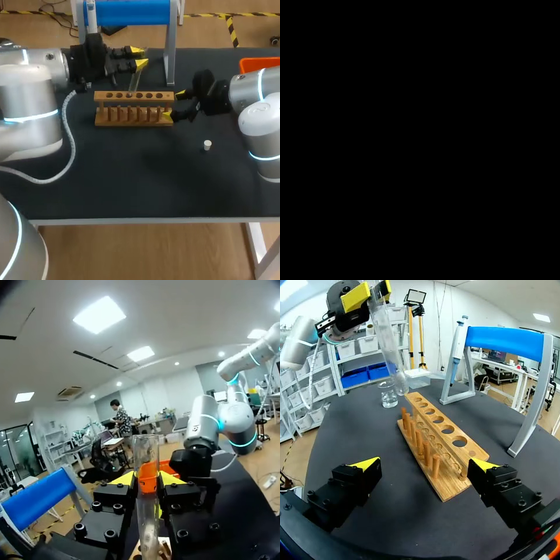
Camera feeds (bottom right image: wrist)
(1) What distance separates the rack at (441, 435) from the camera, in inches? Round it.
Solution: 7in
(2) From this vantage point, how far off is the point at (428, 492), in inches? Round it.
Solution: 7in
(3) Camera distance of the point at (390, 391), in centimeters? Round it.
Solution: 40cm
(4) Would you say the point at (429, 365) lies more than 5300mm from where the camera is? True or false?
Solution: false
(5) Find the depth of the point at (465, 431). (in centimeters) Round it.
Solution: 30cm
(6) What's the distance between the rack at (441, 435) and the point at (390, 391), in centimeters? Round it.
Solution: 29cm
